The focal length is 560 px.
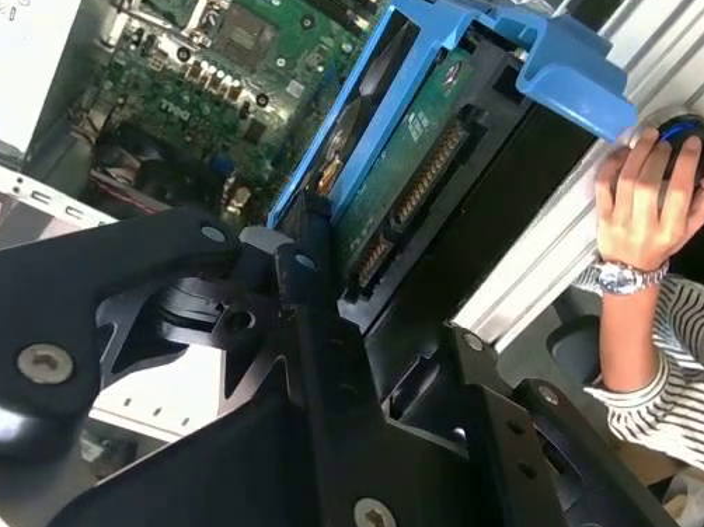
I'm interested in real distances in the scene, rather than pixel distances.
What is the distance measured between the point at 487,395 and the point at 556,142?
0.173 feet

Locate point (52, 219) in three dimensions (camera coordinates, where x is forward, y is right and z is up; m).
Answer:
(0.490, -0.272, 0.040)

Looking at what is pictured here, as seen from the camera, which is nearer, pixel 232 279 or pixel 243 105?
pixel 232 279

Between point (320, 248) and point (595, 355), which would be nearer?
point (320, 248)

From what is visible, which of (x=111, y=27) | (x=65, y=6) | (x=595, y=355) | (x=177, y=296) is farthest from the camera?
(x=595, y=355)

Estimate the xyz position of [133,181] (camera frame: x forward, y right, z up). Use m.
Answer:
(0.385, -0.154, 0.058)

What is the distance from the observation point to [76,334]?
72 mm

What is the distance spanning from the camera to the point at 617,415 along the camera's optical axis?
2.578 feet

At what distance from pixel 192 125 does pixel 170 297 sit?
0.421 meters

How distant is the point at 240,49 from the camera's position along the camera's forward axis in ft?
1.511

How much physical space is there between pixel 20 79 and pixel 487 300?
52.3cm

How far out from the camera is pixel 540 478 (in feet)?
0.276

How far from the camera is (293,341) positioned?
0.088 meters

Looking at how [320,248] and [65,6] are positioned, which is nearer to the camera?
[320,248]

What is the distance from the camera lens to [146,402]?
70.0cm

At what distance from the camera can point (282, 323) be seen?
96mm

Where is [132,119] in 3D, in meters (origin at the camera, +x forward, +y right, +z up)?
(0.480, -0.193, 0.126)

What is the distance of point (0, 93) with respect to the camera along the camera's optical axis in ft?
1.061

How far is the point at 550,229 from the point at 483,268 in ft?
1.751

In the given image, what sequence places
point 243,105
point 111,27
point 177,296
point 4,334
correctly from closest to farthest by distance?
point 4,334 < point 177,296 < point 111,27 < point 243,105

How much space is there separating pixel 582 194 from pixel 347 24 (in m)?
0.315

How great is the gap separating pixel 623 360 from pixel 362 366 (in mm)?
723

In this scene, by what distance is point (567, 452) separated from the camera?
10.8cm
